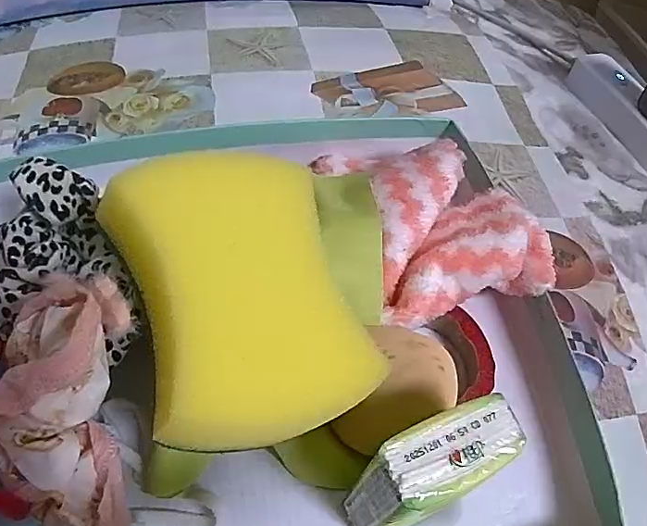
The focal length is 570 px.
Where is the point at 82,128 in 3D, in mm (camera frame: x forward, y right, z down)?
(315, -140, -86)

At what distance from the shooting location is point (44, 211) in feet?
0.636

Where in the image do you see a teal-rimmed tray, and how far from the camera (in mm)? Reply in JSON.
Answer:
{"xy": [590, 444], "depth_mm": 213}

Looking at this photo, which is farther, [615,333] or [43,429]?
[615,333]

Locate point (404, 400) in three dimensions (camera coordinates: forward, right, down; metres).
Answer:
(0.199, 0.030, 0.048)

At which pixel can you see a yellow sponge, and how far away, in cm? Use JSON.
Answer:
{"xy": [243, 306], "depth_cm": 16.8}

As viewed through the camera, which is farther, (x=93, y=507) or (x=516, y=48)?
(x=516, y=48)

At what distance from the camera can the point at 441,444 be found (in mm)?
160

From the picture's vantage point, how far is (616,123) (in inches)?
15.17

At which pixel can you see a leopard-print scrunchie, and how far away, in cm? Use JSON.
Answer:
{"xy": [48, 241], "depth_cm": 20.0}

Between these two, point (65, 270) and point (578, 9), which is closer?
point (65, 270)

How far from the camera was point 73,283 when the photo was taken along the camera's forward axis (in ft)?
0.573

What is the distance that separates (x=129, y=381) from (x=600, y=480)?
0.661 feet

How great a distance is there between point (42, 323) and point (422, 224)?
15.3 centimetres

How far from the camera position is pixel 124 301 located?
0.169 metres

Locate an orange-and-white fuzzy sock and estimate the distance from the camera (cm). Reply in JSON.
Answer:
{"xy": [456, 231], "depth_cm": 24.0}

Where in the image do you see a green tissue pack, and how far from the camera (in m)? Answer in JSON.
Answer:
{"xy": [436, 471], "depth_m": 0.155}

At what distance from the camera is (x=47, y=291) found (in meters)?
0.176

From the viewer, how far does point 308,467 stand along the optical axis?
0.208 meters

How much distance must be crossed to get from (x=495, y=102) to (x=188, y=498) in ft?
1.060

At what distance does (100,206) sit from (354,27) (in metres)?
0.298

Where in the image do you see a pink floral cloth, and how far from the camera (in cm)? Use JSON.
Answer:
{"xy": [58, 398], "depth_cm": 14.5}

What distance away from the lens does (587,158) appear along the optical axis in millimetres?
362
